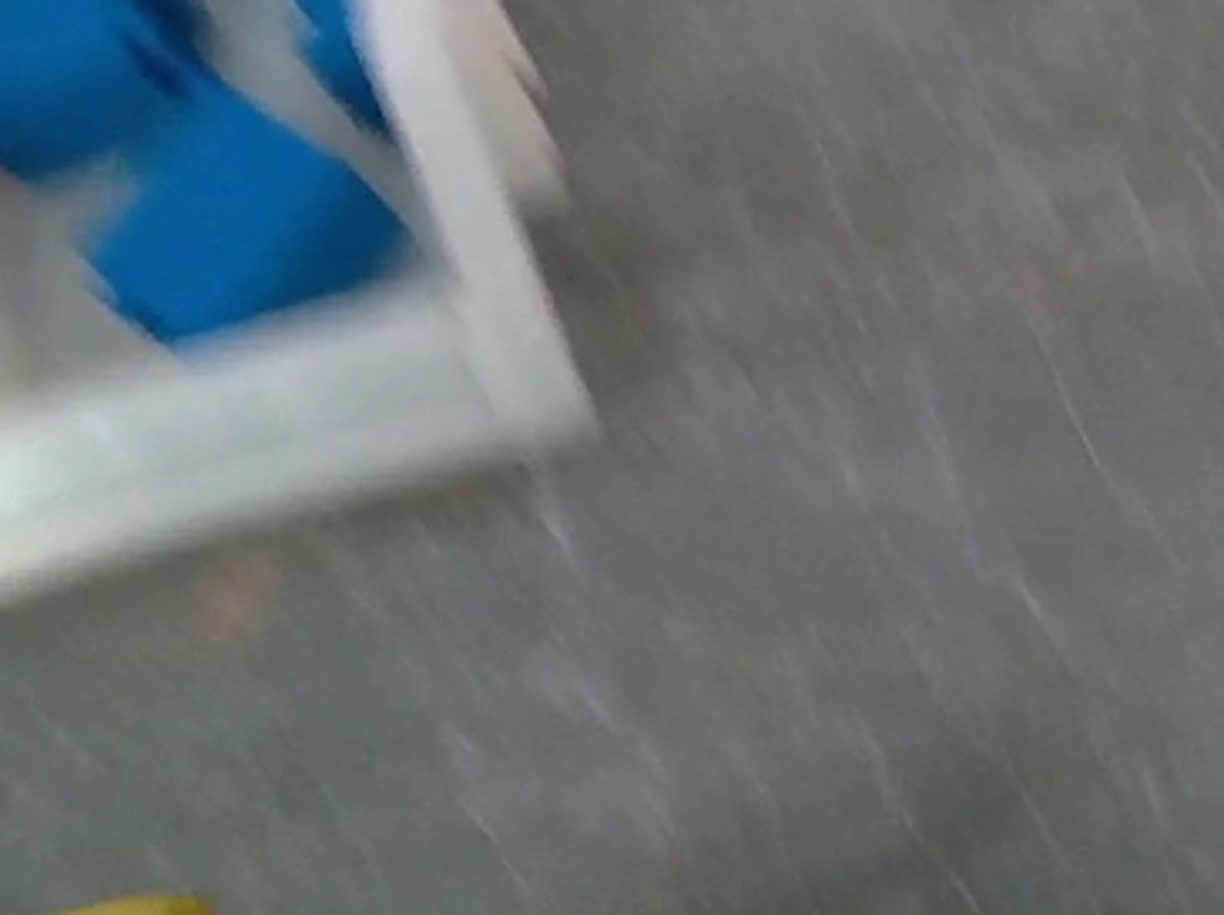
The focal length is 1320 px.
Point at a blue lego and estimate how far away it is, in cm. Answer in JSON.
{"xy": [249, 226], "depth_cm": 21.8}
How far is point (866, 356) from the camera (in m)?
0.235
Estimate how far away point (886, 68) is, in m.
0.247
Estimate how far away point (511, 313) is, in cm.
19.6
